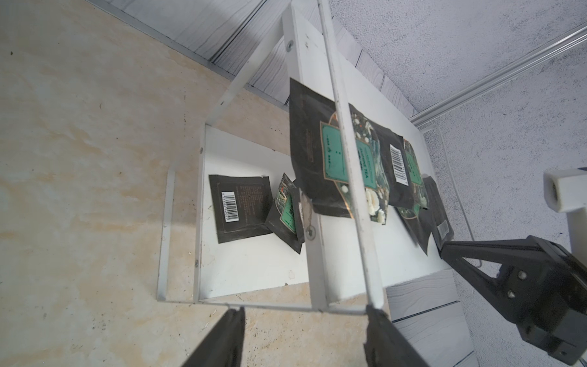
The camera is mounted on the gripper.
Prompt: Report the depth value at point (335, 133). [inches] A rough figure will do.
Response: 6 in

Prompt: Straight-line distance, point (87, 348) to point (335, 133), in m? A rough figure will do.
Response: 0.38 m

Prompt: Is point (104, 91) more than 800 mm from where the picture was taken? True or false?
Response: False

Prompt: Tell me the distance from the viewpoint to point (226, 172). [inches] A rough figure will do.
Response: 11 in

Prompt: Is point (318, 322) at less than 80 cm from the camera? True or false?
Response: True

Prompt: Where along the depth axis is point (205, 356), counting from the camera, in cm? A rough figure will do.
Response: 6 cm

